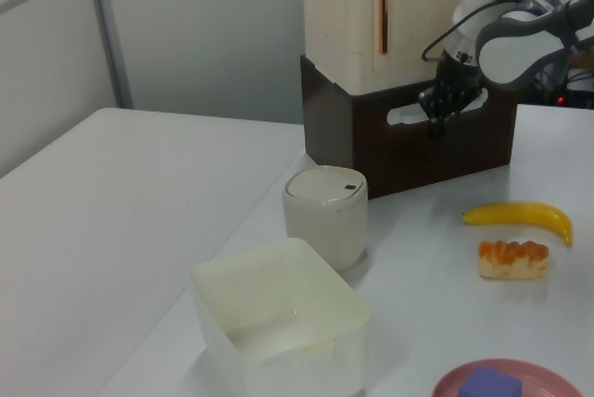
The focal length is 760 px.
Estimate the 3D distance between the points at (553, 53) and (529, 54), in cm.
3.2
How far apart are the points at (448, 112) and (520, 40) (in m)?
0.32
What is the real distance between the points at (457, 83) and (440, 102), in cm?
7.4
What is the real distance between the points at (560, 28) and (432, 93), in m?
0.32
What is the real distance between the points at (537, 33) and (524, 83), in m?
0.08
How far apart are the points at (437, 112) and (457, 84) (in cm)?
8.5
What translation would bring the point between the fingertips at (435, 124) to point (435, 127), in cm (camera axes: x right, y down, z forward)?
-0.2, 0.7, -1.1
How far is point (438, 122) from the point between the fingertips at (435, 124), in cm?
2.3
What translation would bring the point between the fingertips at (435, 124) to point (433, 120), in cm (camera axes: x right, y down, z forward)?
-0.8, -0.2, -2.1
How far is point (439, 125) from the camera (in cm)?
138.8
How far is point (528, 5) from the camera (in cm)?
109.2
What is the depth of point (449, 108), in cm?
135.1
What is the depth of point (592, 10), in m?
0.97
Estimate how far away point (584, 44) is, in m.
1.00
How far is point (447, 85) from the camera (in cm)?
129.3
